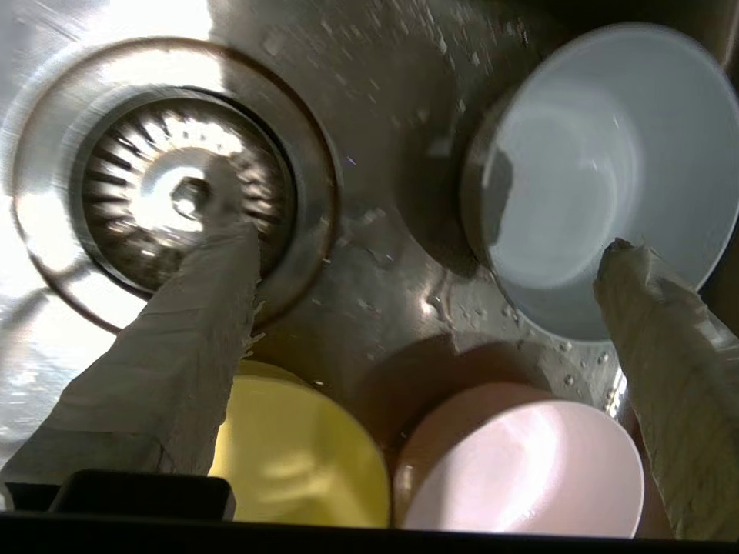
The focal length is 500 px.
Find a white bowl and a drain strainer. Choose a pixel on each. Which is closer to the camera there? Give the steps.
White bowl: pixel (615, 164), depth ≈ 23.0 cm
Drain strainer: pixel (184, 156), depth ≈ 19.3 cm
Compare the depths: 19.3 < 23.0
Closer to the camera: drain strainer
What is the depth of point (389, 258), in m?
0.214
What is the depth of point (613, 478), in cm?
23.3
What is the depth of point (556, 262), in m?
0.229
